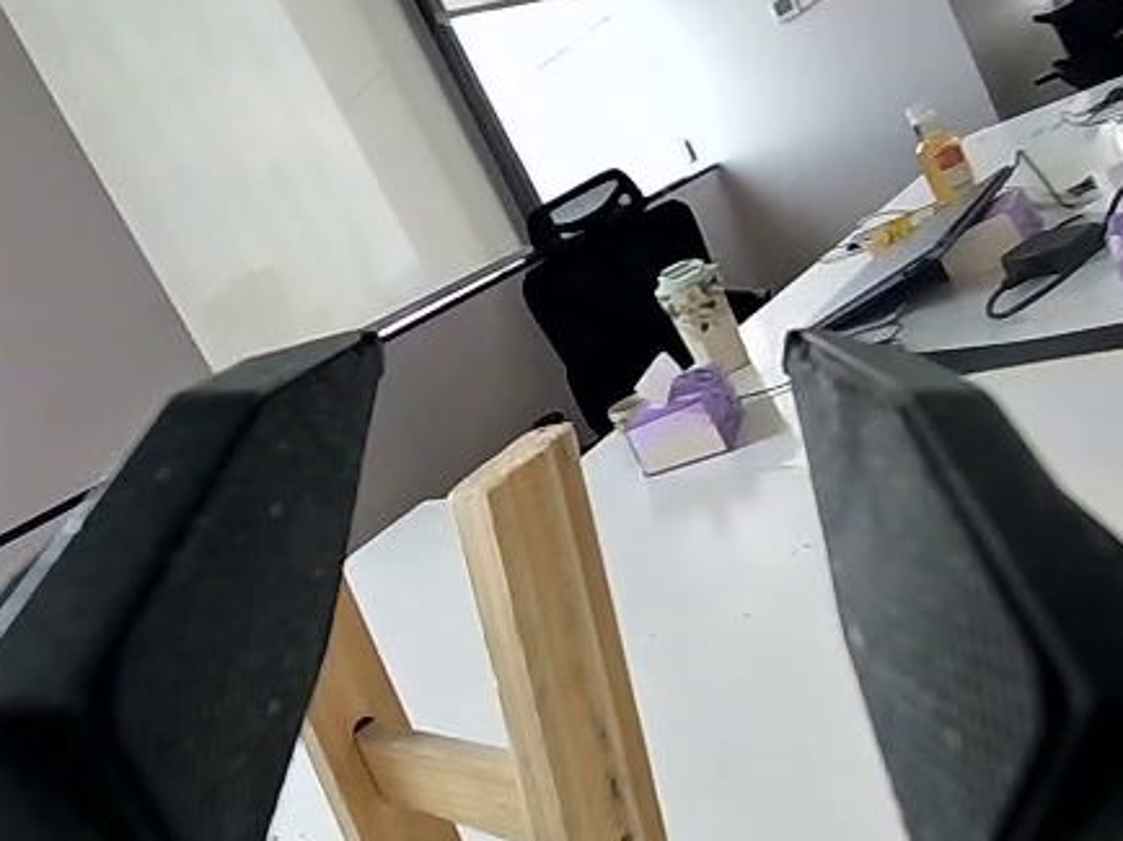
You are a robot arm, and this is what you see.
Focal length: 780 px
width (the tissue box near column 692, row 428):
6.9 cm
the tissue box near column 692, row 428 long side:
11.9 cm
